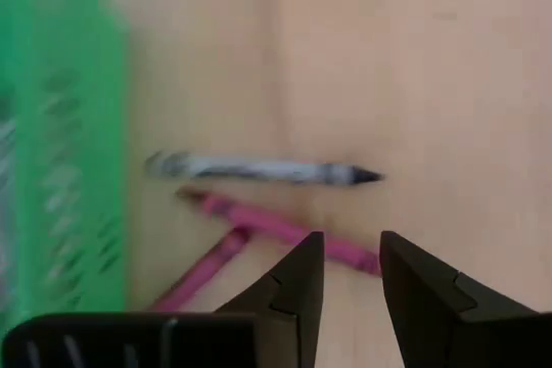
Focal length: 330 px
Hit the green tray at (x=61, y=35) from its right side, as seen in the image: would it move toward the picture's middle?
No.
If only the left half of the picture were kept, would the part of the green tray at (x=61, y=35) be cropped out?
No.
